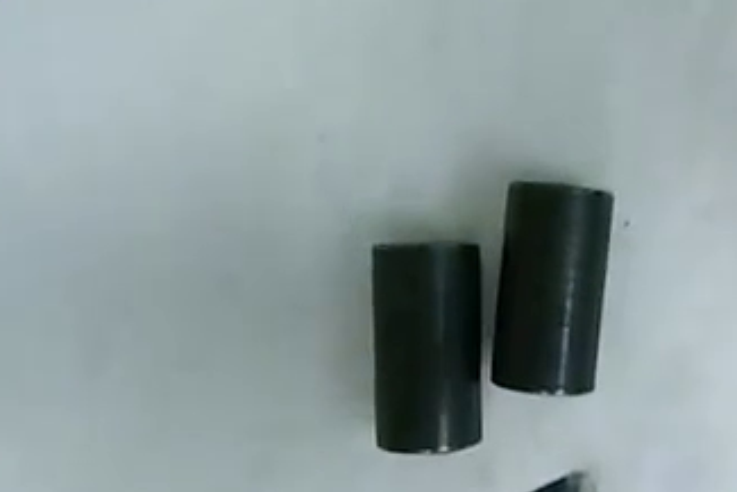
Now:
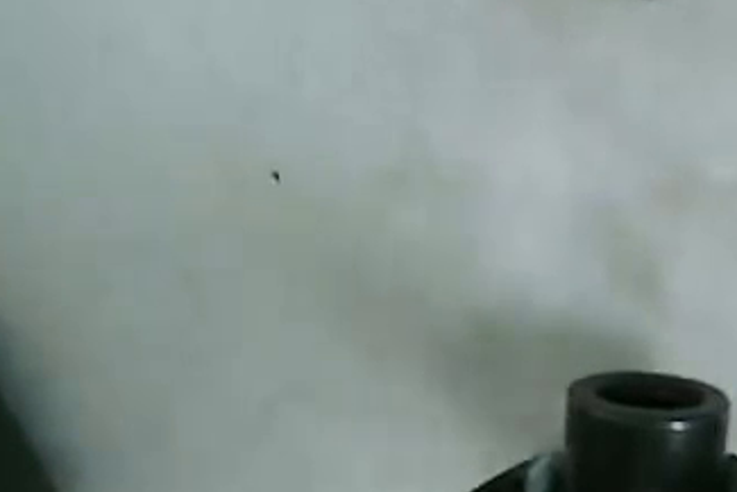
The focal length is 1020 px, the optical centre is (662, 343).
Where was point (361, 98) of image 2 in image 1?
[711, 196]
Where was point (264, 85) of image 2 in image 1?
[655, 173]
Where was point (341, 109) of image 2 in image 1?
[696, 200]
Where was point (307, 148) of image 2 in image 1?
[666, 218]
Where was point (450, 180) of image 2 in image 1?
out of view
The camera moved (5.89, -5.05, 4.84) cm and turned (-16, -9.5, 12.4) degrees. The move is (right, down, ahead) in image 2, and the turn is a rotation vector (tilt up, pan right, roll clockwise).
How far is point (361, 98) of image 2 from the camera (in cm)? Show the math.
In image 1: (711, 196)
Lens distortion: small
Corrected for the turn = (711, 196) rotated by (16, 9.5, -12.4) degrees = (825, -148)
Disparity in x = 825 - 361 = 464 px
Pixels from centre = 825 - 662 = 163 px
Depth = (focal length * move right - pixels from centre * move ahead) / disparity = (1020 * 5.89 - 163 * 4.84) / 464 = (6007.8 - 788.92) / 464 = 5218.88 / 464 = 11.2 cm
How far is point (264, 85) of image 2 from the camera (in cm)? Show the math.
In image 1: (655, 173)
Lens distortion: small
Corrected for the turn = (655, 173) rotated by (16, 9.5, -12.4) degrees = (759, -158)
Disparity in x = 759 - 264 = 495 px
Pixels from centre = 759 - 662 = 97 px
Depth = (focal length * move right - pixels from centre * move ahead) / disparity = (1020 * 5.89 - 97 * 4.84) / 495 = (6007.8 - 469.48) / 495 = 5538.32 / 495 = 11.2 cm
